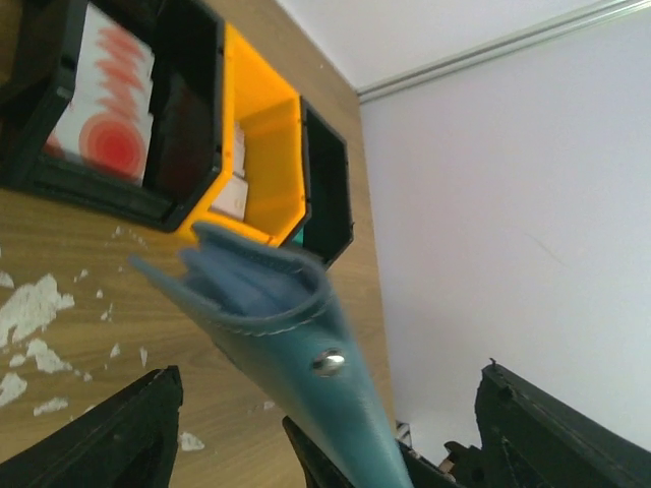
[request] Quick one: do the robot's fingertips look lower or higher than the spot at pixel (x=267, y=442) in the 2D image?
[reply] Higher
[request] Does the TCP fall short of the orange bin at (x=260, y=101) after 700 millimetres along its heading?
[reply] No
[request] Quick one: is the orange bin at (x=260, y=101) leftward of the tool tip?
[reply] Yes
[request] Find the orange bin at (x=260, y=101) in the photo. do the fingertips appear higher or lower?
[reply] Lower
